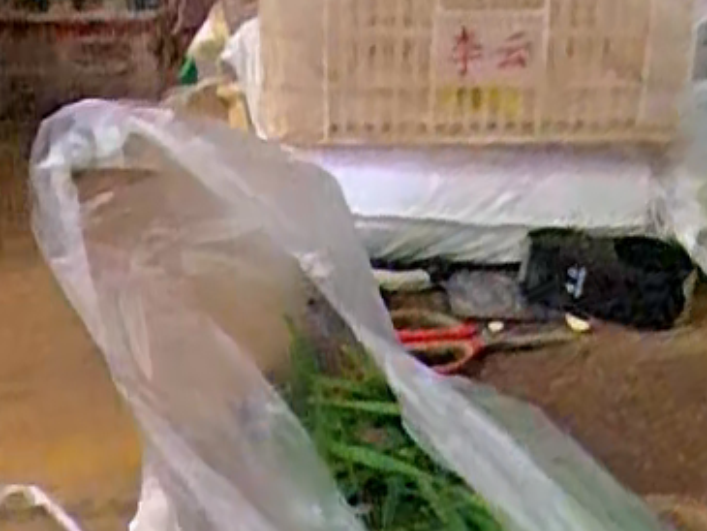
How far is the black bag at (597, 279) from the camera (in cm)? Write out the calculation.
Edges: (523, 259), (691, 293)
Physical size ≈ 16.1 cm
Apparent size = √((691 - 523)² + (293 - 259)²) = 171 px
Focal length ≈ 1190 px
Distance from the camera = focal length · physical size / apparent size = 1190 · 16.1 / 171 = 112.0 cm
